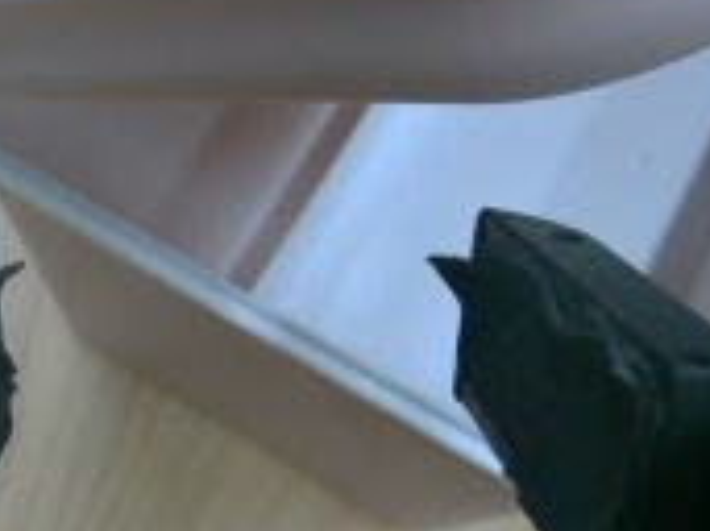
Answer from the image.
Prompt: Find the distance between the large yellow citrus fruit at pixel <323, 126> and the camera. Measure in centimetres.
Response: I can't answer that: there isn't a large yellow citrus fruit in the photo.

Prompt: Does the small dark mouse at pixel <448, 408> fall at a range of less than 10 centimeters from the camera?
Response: I don't see the small dark mouse anywhere in the frame.

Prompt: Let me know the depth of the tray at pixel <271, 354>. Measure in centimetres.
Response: The z-distance from the camera to the tray at pixel <271, 354> is 17.2 centimeters.

